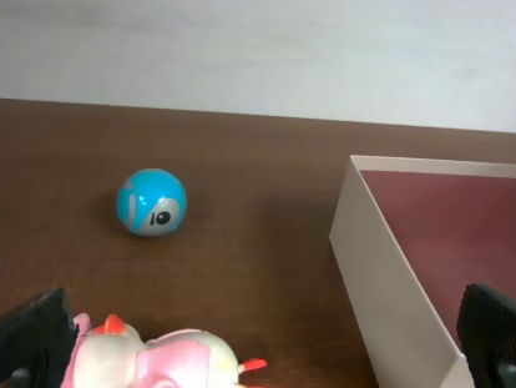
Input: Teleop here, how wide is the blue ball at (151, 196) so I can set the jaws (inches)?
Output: 2.2 inches
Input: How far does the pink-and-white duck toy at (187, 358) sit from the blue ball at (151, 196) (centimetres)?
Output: 15.3 centimetres
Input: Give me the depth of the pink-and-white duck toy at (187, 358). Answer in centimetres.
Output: 21.1 centimetres
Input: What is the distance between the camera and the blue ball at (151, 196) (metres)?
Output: 0.332 metres
